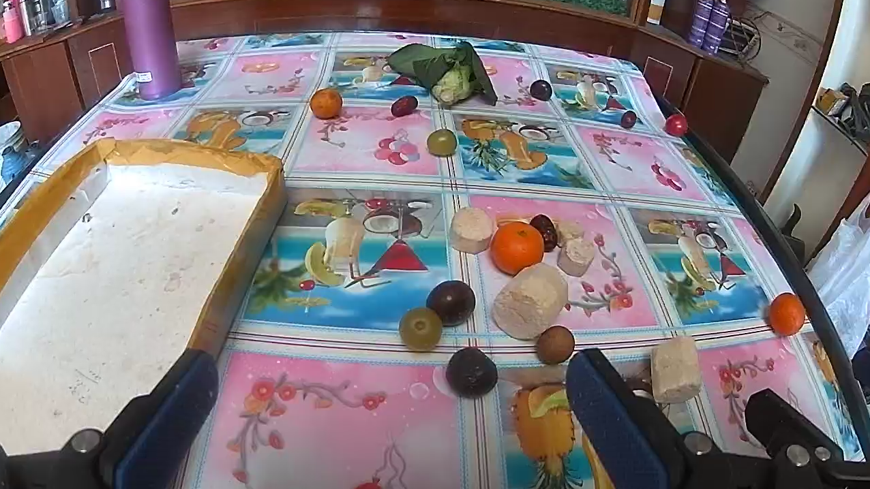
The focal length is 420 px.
As far as I can tell, the purple flask near <146, 16> is 39.6 centimetres from the camera.
Edge to edge, the green fruit near <419, 327> spans 2.2 centimetres.
Of the leafy custard apple near <453, 75> and the white foam tray near <111, 265>, the one sitting further away is the leafy custard apple.
From the viewpoint of this photo, the green fruit near <419, 327> is 20.9 centimetres away.
The direct distance between the orange near <517, 246> and the purple flask near <146, 16> works out to 48.3 centimetres.
